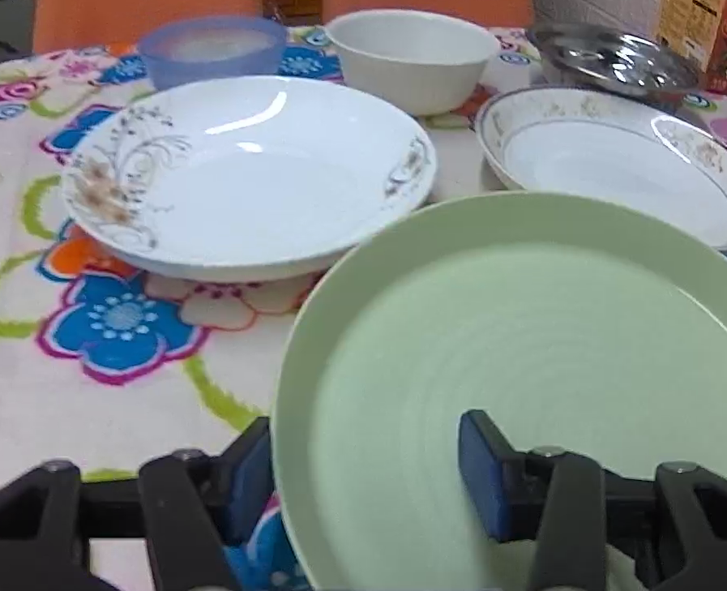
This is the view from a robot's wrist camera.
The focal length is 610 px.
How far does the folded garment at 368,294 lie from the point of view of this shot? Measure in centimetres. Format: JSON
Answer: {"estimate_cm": null}
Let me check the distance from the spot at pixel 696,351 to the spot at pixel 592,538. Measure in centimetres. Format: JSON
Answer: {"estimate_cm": 13.3}
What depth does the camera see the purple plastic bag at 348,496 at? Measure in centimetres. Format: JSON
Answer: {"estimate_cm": null}
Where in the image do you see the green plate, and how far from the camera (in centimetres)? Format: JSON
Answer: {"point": [558, 358], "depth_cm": 17.8}
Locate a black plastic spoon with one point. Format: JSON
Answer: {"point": null}
